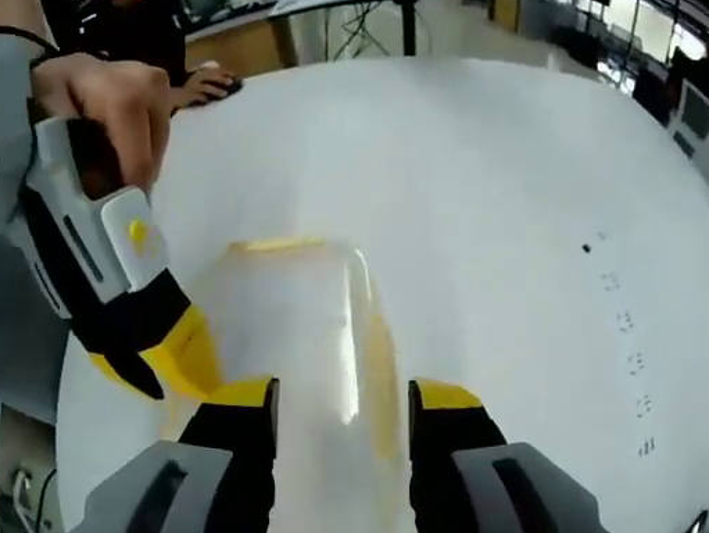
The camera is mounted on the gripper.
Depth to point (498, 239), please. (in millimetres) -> 241
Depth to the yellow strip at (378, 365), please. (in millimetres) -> 197
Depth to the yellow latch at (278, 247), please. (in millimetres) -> 256
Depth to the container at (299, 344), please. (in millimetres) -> 209
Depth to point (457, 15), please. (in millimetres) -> 3209
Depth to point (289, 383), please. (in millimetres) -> 194
